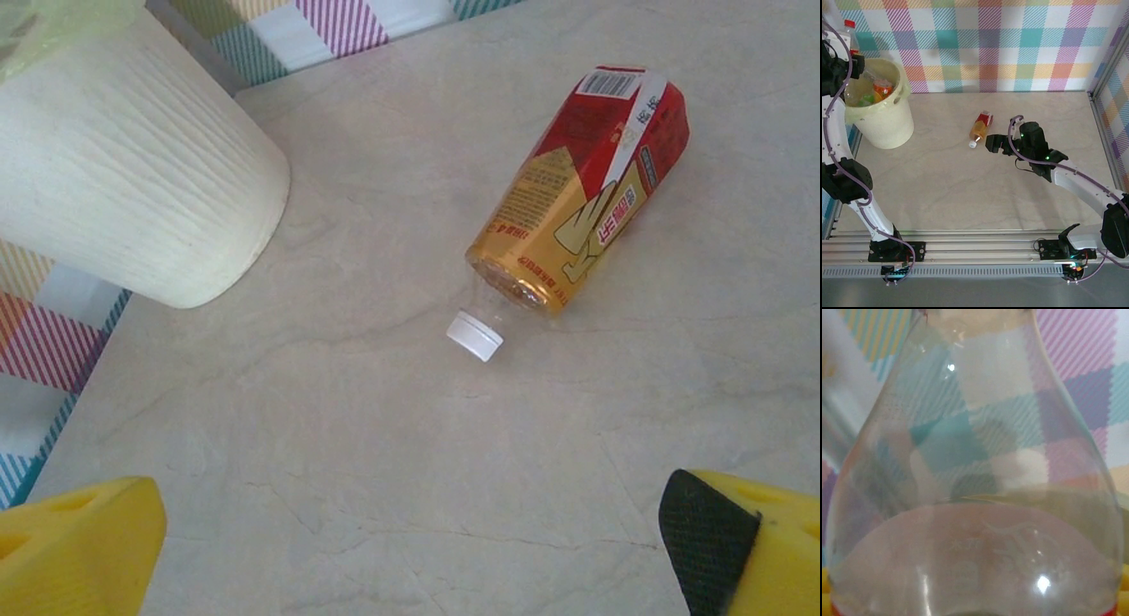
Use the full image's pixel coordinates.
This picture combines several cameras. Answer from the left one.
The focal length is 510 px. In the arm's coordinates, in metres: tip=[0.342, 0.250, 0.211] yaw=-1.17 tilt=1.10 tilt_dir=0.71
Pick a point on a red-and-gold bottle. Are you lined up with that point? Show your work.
Red-and-gold bottle: at (576, 193)
Spot straight below the gripper: (623, 571)
Gap right in the picture ≈ 0.027 m (as if seen from straight overhead; perspective puts the point's pixel left of the landing spot)
Gap up in the picture ≈ 0.174 m
Picture right, in the arm's axes = (cos(yaw), sin(yaw)) = (cos(-1.17), sin(-1.17)) = (0.390, -0.921)
Picture up, in the arm's axes = (-sin(yaw), cos(yaw)) = (0.921, 0.390)
Move = gap right × picture right + gap up × picture up = 0.027 × (0.390, -0.921) + 0.174 × (0.921, 0.390) = (0.171, 0.043) m
Goal = tip + move = (0.342, 0.250) + (0.171, 0.043) = (0.513, 0.293) m
Distance to move = √(0.171² + 0.043²) = 0.176 m
Lined up (within 0.02 m)? 0.176 ≥ 0.02, so no
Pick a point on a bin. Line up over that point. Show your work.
Bin: at (128, 168)
Spot straight below the gripper: (623, 571)
Gap right in the picture ≈ -0.279 m
Gap up in the picture ≈ 0.284 m
Picture right, in the arm's axes = (cos(yaw), sin(yaw)) = (cos(-1.17), sin(-1.17)) = (0.390, -0.921)
Picture up, in the arm's axes = (-sin(yaw), cos(yaw)) = (0.921, 0.390)
Move = gap right × picture right + gap up × picture up = -0.279 × (0.390, -0.921) + 0.284 × (0.921, 0.390) = (0.153, 0.368) m
Goal = tip + move = (0.342, 0.250) + (0.153, 0.368) = (0.495, 0.618) m
Distance to move = √(0.153² + 0.368²) = 0.399 m
Lined up to begin with (within 0.02 m)? 0.399 ≥ 0.02, so no
